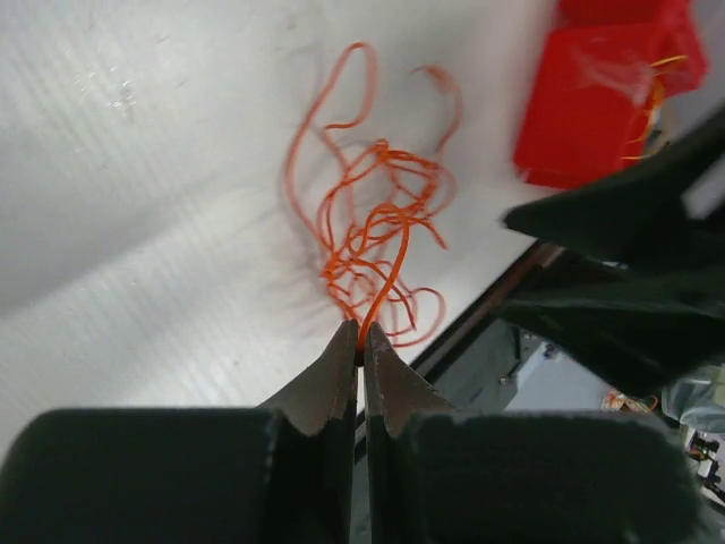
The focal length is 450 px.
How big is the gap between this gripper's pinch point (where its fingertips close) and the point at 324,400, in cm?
6.9

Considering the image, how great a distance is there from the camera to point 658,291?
18.6cm

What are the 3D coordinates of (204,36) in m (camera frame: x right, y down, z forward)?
(-0.061, -0.091, 0.166)

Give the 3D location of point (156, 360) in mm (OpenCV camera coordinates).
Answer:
(-90, 35, 191)

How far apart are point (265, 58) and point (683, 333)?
210 millimetres

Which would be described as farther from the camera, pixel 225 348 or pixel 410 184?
pixel 410 184

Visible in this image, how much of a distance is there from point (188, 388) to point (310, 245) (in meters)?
0.09

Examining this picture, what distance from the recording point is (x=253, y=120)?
0.19m

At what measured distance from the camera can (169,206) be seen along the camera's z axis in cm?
17.6

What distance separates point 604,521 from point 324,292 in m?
0.22

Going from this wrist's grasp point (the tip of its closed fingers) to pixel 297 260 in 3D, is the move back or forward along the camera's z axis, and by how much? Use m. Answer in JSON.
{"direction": "forward", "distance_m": 0.079}

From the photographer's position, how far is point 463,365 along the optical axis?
383 mm

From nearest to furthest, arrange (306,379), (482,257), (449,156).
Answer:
(306,379) → (449,156) → (482,257)

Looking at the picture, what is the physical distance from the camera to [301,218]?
0.22 meters

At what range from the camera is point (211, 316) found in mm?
203

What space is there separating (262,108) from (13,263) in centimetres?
10.9

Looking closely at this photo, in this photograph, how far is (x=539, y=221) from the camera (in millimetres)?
257

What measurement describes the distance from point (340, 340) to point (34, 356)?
0.389 ft

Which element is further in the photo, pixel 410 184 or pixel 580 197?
pixel 410 184

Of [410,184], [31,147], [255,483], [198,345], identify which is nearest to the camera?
[255,483]

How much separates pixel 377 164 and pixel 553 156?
154 mm

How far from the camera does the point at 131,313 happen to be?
178 millimetres

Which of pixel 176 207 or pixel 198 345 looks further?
pixel 198 345

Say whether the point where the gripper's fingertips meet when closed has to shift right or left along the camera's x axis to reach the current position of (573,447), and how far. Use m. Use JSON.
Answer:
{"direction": "right", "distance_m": 0.016}

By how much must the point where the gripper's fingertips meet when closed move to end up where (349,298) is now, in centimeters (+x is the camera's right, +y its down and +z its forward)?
(-0.8, -0.6, 11.4)

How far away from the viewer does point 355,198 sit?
243 mm

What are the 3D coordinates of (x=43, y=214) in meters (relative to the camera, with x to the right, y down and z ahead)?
(-0.108, -0.022, 0.148)
